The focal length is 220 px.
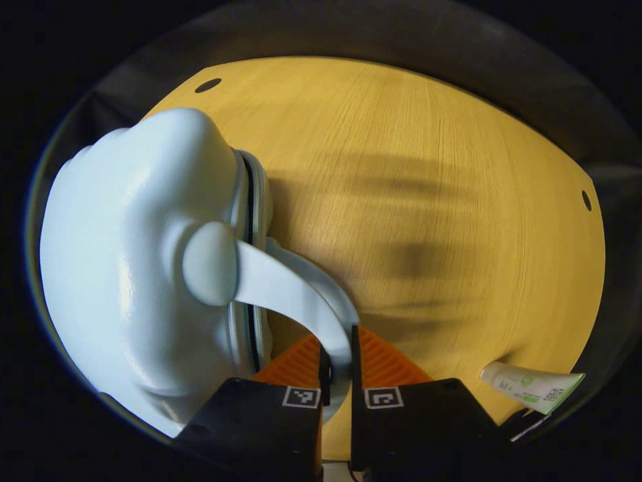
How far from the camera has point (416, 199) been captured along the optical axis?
0.644 feet

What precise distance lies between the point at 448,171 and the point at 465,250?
0.345ft

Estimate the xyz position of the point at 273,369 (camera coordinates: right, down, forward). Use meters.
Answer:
(-0.025, 0.071, 0.087)

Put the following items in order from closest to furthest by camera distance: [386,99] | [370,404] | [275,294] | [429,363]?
[370,404], [275,294], [429,363], [386,99]

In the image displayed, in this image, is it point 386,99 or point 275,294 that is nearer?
point 275,294

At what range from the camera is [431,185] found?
19.9 centimetres

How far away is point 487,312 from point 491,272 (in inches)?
2.01

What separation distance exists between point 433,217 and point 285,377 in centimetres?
19.8

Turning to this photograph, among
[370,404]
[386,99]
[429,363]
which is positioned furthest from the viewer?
[386,99]

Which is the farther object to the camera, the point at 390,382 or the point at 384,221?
the point at 384,221

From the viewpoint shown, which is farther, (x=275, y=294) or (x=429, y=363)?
(x=429, y=363)

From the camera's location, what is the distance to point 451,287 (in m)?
0.176

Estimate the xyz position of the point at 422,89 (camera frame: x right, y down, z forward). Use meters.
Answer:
(0.156, -0.288, 0.238)

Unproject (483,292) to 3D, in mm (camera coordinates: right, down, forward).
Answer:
(170, 63, 172)

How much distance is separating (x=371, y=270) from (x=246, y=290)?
0.391 ft

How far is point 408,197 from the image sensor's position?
19.7 centimetres

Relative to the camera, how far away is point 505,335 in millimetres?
157

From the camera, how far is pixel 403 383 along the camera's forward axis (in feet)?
0.232

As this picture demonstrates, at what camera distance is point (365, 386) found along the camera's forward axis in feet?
0.235

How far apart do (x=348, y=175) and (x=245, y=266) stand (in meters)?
0.153

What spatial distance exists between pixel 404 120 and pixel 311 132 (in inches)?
4.85

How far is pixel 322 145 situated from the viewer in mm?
215

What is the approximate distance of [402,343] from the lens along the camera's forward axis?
6.66 inches
